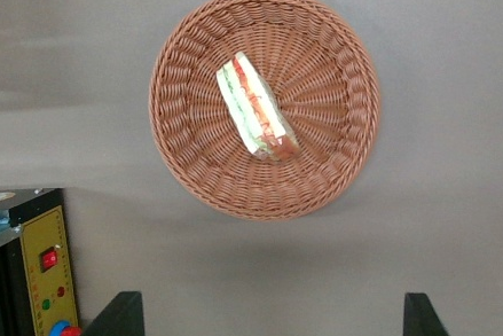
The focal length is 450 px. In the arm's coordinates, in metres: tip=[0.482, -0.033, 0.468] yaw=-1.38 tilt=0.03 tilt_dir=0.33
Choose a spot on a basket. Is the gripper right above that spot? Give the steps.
Basket: at (336, 157)
Going straight down, the gripper lands at: (301, 151)
Offset right in the picture ≈ 0.048 m
Offset up in the picture ≈ -0.007 m
Picture right, in the arm's axes = (cos(yaw), sin(yaw)) = (cos(-1.38), sin(-1.38)) = (0.190, -0.982)
Picture up, in the arm's axes = (-sin(yaw), cos(yaw)) = (0.982, 0.190)
Move = offset right × picture right + offset up × picture up = 0.048 × (0.190, -0.982) + (-0.007) × (0.982, 0.190) = (0.002, -0.048) m
New position = tip + move = (0.482, -0.033) + (0.002, -0.048) = (0.484, -0.081) m
Distance to move = √(0.002² + (-0.048)²) = 0.048 m
Lined up (within 0.02 m)? 0.048 ≥ 0.02, so no
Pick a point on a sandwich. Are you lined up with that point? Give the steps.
Sandwich: at (256, 106)
Going straight down, the gripper lands at: (301, 151)
Offset right in the picture ≈ -0.050 m
Offset up in the picture ≈ 0.065 m
Picture right, in the arm's axes = (cos(yaw), sin(yaw)) = (cos(-1.38), sin(-1.38)) = (0.190, -0.982)
Picture up, in the arm's axes = (-sin(yaw), cos(yaw)) = (0.982, 0.190)
Move = offset right × picture right + offset up × picture up = -0.050 × (0.190, -0.982) + 0.065 × (0.982, 0.190) = (0.054, 0.061) m
New position = tip + move = (0.482, -0.033) + (0.054, 0.061) = (0.536, 0.028) m
Distance to move = √(0.054² + 0.061²) = 0.081 m
Lined up (within 0.02 m)? 0.081 ≥ 0.02, so no
